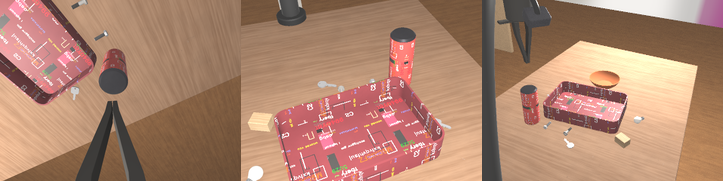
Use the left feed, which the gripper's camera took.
what depth is the bin seen at [41, 50] at
[a] 38.2 centimeters
[b] 23.1 centimeters
a
Tell me the distance between the surface at [206, 48] and the bolt seen at [101, 35].
[a] 25.7 centimeters
[b] 46.1 centimeters
a
is the camera less than 20 centimeters away from the bolt seen at [101, 35]
[a] Yes
[b] No
b
whether the can seen at [113, 72] is farther from the viewer than the surface at [113, 127]
[a] Yes
[b] No
b
What's the camera depth reading for the key seen at [74, 91]?
[a] 44.0 centimeters
[b] 9.2 centimeters
[c] 20.1 centimeters
a
Length of the straight line joining the bin seen at [41, 50] and the key seen at [74, 91]?
[a] 8.0 centimeters
[b] 2.9 centimeters
[c] 13.3 centimeters
[d] 4.9 centimeters
c
